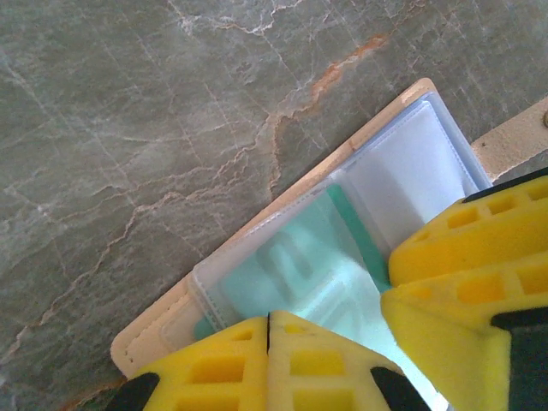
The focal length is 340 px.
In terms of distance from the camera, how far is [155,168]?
0.10 meters

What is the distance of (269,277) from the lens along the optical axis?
0.10 metres

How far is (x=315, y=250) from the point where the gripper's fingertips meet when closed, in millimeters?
30

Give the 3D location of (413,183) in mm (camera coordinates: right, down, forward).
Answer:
(60, -10, 141)

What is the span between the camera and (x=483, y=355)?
0.07 metres

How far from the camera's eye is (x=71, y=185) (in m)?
0.09

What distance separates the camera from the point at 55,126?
0.09m

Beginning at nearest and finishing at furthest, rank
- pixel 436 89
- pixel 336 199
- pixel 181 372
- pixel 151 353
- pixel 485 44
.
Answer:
pixel 181 372 < pixel 151 353 < pixel 336 199 < pixel 436 89 < pixel 485 44

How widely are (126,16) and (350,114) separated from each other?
0.277 feet

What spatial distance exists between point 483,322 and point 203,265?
0.07m

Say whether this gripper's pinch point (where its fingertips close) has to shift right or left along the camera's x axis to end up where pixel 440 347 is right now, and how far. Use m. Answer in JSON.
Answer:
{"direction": "right", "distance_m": 0.041}

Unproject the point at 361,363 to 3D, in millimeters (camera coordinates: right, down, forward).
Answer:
(18, 30, 64)

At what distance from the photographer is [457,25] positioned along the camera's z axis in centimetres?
17.6

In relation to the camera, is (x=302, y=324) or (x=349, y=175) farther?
(x=349, y=175)

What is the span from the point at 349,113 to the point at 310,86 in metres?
0.02

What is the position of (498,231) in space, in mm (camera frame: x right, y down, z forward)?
(69, 8, 101)

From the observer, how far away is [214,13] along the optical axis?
112mm

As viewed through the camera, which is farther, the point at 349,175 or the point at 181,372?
the point at 349,175

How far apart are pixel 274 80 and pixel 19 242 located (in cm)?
9.0

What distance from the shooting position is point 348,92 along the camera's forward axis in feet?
0.44

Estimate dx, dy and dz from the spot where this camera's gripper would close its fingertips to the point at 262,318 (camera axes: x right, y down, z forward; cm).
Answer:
(-0.3, -0.6, -0.7)

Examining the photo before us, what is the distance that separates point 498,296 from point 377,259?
1.77 inches

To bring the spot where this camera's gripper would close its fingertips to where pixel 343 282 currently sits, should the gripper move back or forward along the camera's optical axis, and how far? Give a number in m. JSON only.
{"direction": "forward", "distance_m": 0.019}

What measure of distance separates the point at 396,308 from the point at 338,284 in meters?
0.02

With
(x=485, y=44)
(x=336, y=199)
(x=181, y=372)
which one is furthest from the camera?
(x=485, y=44)

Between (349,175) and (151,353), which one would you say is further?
(349,175)

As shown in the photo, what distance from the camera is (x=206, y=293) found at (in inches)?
3.74
